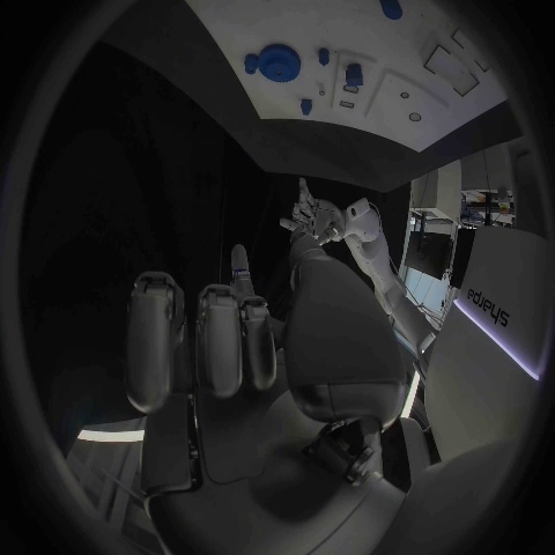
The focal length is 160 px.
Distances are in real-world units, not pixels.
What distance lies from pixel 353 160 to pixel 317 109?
0.235 metres

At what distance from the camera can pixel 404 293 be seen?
19.44 inches

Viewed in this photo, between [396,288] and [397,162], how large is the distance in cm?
38.0

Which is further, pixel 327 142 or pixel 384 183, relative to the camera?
pixel 384 183

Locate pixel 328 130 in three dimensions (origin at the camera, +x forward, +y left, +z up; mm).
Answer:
(291, -130, 278)

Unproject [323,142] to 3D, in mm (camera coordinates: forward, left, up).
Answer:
(354, -135, 295)

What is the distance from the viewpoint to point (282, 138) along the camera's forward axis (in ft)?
1.225

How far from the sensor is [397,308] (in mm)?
491

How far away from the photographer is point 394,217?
3.653 ft

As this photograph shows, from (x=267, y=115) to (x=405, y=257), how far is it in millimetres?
1878

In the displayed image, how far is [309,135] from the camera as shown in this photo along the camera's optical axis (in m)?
0.338

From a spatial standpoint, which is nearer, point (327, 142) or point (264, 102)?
point (264, 102)

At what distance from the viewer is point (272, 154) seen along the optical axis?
486mm

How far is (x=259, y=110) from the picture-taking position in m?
0.259

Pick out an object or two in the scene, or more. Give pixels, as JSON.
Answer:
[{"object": "board", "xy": [382, 116]}]

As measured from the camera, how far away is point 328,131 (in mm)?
296

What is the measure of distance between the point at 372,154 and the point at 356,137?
87 mm
